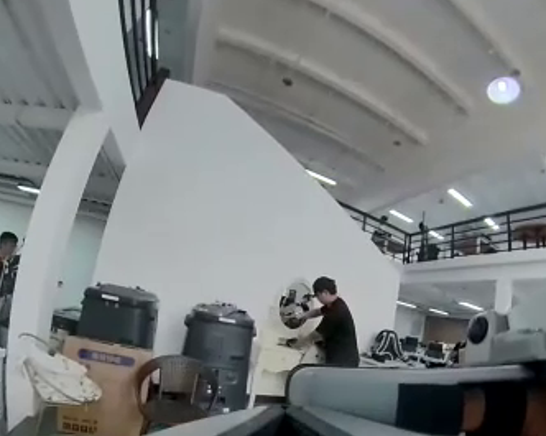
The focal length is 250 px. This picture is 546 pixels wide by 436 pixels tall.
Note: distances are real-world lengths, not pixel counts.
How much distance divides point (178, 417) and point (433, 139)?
23.771 ft

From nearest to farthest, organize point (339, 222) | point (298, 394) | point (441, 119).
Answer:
point (298, 394) → point (339, 222) → point (441, 119)

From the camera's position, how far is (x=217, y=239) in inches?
98.72

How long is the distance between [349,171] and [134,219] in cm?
664.6

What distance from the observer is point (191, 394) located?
1298 millimetres

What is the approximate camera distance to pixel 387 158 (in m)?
6.721

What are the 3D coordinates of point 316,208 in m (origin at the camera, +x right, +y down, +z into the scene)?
(0.526, -0.129, 3.043)

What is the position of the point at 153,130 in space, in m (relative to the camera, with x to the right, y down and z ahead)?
(-1.259, -0.982, 2.598)

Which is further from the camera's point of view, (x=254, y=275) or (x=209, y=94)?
(x=209, y=94)

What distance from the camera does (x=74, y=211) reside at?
4.998 ft

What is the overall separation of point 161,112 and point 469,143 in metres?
6.108

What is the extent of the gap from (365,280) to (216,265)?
1.937 m

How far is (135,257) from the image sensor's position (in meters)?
2.178

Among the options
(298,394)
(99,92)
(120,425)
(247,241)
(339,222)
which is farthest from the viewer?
(339,222)

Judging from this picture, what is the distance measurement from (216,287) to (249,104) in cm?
499.3

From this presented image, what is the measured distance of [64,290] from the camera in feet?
12.196

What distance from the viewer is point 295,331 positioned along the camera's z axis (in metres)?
2.518

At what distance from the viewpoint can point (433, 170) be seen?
5916 millimetres

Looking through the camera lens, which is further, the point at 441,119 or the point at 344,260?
the point at 441,119

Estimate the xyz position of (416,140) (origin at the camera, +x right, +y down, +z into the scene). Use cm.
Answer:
(346.7, -204.8, 576.0)

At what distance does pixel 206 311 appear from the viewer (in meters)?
1.682

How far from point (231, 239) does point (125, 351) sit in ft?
4.944

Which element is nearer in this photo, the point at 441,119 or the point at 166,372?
the point at 166,372
